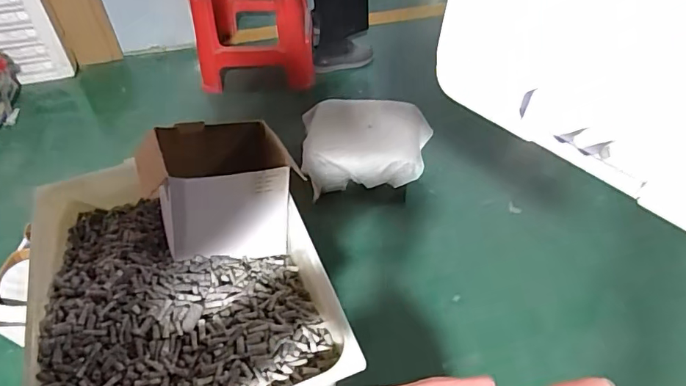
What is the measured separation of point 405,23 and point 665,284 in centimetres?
110.7

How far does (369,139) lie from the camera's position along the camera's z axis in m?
1.13

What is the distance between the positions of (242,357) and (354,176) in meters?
0.74

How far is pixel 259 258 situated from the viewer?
0.54m

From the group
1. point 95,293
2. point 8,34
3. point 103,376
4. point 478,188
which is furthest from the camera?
point 8,34

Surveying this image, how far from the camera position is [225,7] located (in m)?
1.55

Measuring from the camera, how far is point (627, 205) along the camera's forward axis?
1.05 meters

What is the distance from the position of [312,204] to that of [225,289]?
731mm

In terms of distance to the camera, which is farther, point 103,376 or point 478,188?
point 478,188

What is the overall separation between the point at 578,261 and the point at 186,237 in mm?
921

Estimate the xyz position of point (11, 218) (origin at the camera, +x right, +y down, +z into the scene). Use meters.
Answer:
(-0.854, 0.065, 1.223)

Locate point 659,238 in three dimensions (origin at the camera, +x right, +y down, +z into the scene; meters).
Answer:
(0.683, 0.099, 1.023)

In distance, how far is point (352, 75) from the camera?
159.2cm

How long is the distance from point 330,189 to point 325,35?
0.60 metres

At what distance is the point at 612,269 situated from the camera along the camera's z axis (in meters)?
1.05

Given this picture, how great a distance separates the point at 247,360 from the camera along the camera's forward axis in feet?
1.40

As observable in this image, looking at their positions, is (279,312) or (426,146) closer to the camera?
(279,312)

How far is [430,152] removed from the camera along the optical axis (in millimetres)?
1210

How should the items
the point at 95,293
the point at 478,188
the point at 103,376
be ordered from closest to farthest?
1. the point at 103,376
2. the point at 95,293
3. the point at 478,188

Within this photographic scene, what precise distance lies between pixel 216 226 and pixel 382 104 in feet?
2.44

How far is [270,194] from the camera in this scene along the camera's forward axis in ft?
1.63

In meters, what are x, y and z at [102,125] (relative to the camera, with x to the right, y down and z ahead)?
(-0.794, -0.224, 1.567)

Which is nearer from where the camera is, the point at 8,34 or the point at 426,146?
the point at 426,146
